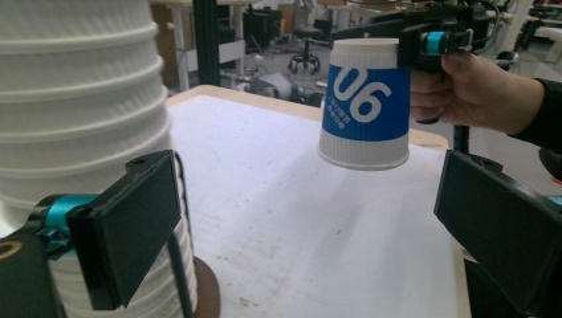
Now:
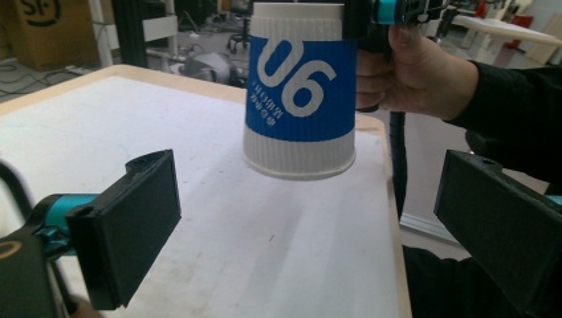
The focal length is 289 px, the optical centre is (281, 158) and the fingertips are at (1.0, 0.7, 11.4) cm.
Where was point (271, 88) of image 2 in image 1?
[342, 101]
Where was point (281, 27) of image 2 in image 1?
[352, 59]
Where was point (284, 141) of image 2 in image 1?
[350, 139]
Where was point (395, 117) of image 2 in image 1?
[459, 131]
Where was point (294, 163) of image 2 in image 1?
[357, 157]
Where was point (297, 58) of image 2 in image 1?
[362, 81]
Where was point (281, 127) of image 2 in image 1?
[348, 130]
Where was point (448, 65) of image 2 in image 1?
[508, 84]
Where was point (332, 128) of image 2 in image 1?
[388, 132]
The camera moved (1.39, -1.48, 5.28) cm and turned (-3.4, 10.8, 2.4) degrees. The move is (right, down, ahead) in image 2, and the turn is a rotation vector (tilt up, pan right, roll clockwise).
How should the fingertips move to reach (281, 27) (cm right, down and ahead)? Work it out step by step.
Match in image 1: (352, 59)
Lens distortion: small
Without the rotation = (352, 59) rotated by (3.4, -10.8, -2.4) degrees = (293, 41)
Disparity in y = 41 − 27 = 14 px
Pixels from centre = 41 − 158 = -117 px
Depth = (focal length × move down − pixels from centre × move ahead) ÷ disparity = (289 × (-1.48) − (-117) × 5.28) ÷ 14 = (-427.72 − (-617.76)) ÷ 14 = 190.04 ÷ 14 = 13.6 cm
Right of the camera = (x − centre x) × depth ÷ focal length = (281 − 281) × 13.6 ÷ 289 = 0.0 cm
Down from the camera = (y − centre y) × depth ÷ focal length = (27 − 158) × 13.6 ÷ 289 = -6.2 cm
Offset = (right, down, depth) − fingertips = (0.0, -6.2, 13.6) − (1.0, 0.7, 11.4) = (-1.0, -6.9, 2.2) cm
Between the fingers? no
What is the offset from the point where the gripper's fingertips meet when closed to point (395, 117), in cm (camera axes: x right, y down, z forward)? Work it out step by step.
Match in image 1: (459, 131)
Lens distortion: small
Without the rotation = (459, 131) rotated by (3.4, -10.8, -2.4) degrees = (390, 111)
Disparity in y = 111 − 117 = -6 px, too small to triangulate
Depth by eye ≈ 32.9 cm
Right of the camera ≈ 13.1 cm
Down from the camera ≈ -4.8 cm
Offset = (right, down, depth) − fingertips = (13.1, -4.8, 32.9) − (1.0, 0.7, 11.4) = (12.1, -5.5, 21.5) cm
Between the fingers? no
